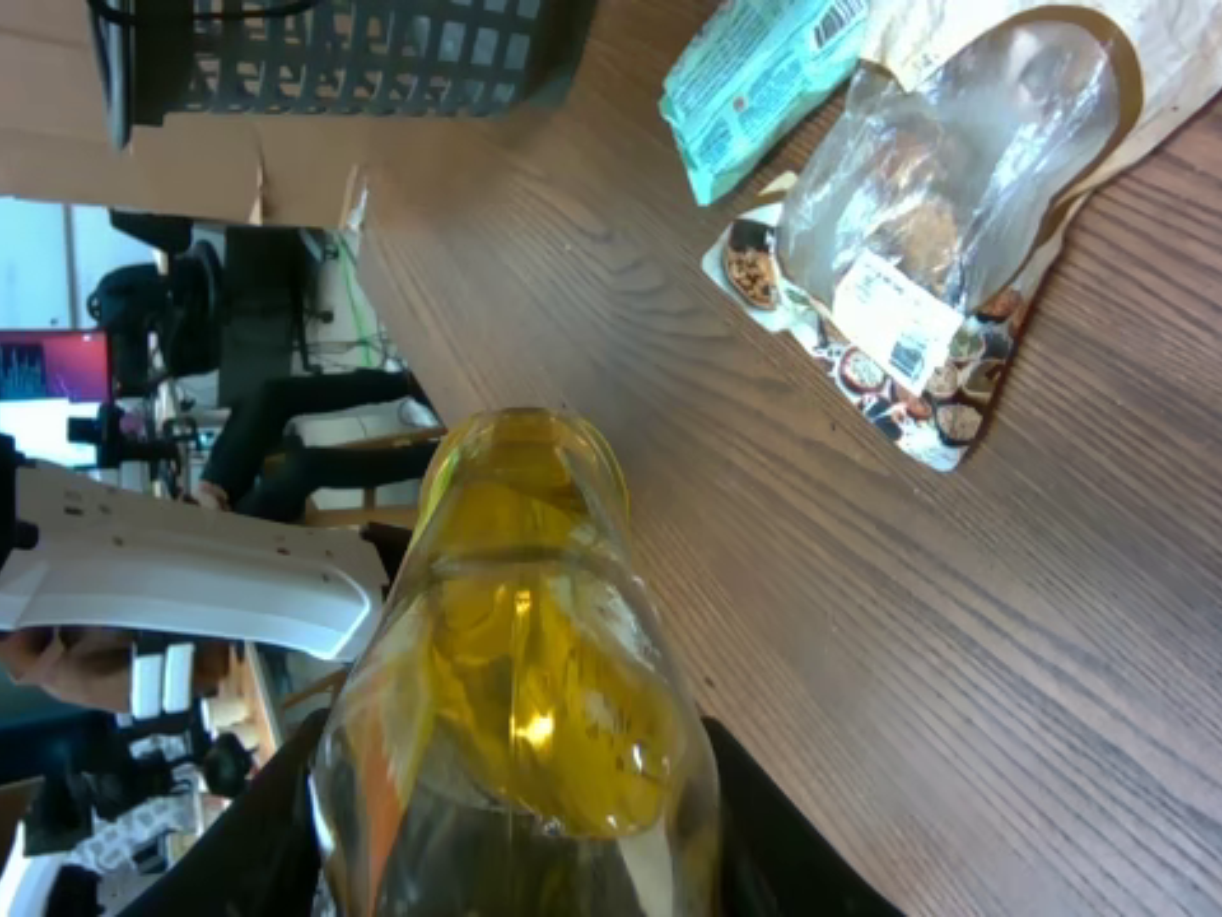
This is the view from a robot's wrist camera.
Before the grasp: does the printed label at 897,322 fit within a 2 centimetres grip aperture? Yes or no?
no
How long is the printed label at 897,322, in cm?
5.2 centimetres
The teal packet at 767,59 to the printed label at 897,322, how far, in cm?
14.8 centimetres
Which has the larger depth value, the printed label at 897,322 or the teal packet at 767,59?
the teal packet
